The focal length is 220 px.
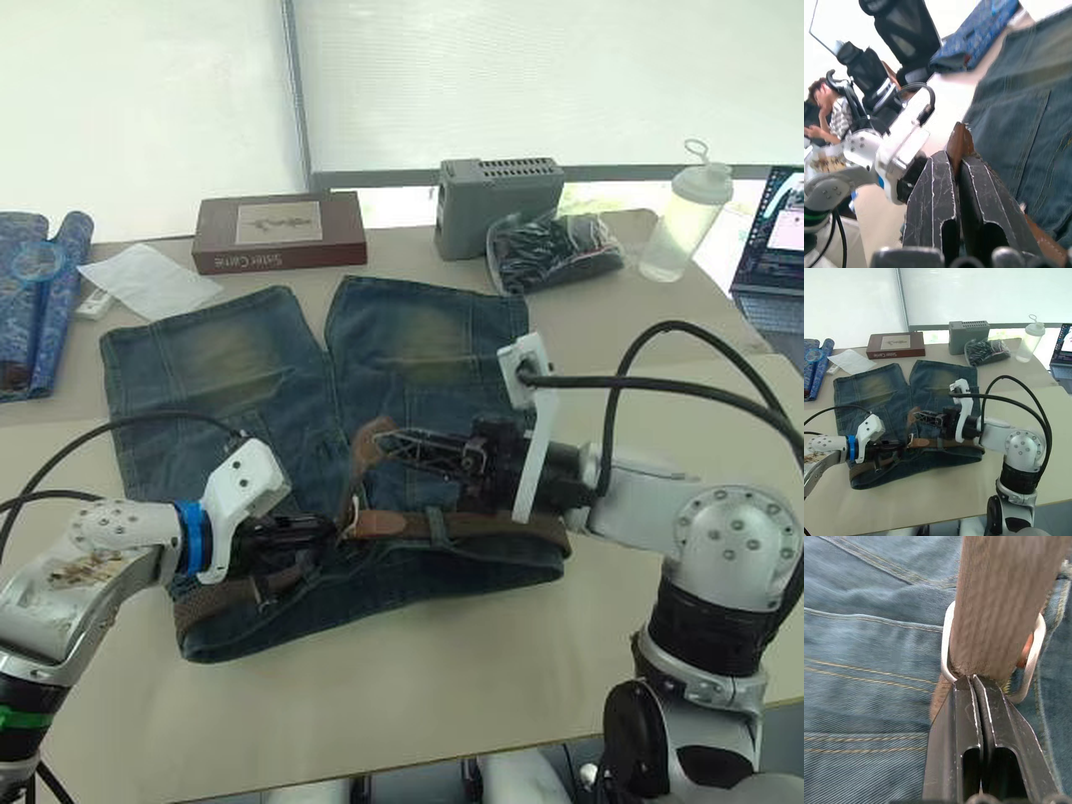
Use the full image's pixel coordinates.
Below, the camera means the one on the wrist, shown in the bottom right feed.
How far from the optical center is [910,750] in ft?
0.37

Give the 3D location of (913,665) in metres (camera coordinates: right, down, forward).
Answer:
(-0.014, -0.003, 0.130)

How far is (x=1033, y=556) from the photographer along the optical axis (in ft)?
0.20

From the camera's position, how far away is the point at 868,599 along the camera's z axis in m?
0.15

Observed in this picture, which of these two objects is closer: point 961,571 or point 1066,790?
point 961,571

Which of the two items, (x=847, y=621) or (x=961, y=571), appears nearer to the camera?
(x=961, y=571)

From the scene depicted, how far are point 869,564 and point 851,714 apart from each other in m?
0.12

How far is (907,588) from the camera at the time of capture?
0.533ft

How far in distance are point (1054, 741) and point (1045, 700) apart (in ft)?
0.07

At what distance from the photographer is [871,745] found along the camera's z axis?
111 mm

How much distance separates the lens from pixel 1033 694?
4.83 inches

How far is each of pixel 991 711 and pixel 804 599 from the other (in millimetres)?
146

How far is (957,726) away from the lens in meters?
0.06

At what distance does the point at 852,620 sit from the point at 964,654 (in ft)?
0.29

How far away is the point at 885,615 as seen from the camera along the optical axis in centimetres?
14.7

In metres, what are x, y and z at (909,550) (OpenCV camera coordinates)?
(-0.024, -0.101, 0.185)

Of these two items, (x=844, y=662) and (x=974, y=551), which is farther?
(x=844, y=662)
